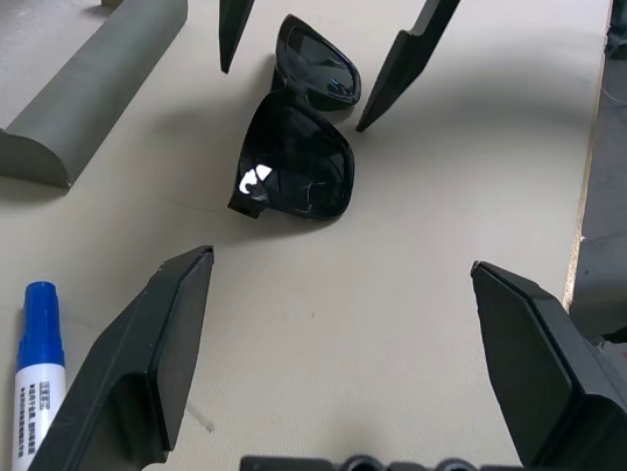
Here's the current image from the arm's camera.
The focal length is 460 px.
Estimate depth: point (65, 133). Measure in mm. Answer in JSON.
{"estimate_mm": 194}
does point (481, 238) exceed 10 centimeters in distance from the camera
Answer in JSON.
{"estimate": true}
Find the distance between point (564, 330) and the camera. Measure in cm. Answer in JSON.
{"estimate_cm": 9.0}
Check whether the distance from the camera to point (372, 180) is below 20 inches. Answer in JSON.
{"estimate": true}
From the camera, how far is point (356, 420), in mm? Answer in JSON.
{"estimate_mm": 152}
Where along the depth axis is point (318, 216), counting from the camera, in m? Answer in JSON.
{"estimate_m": 0.204}
